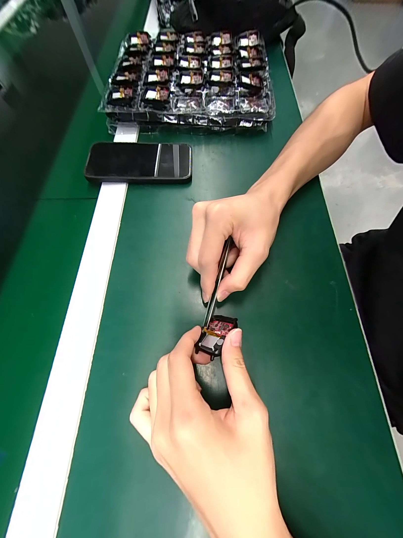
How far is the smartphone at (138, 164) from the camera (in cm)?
31.1
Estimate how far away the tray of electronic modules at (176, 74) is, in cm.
37.5
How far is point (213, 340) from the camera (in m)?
0.20
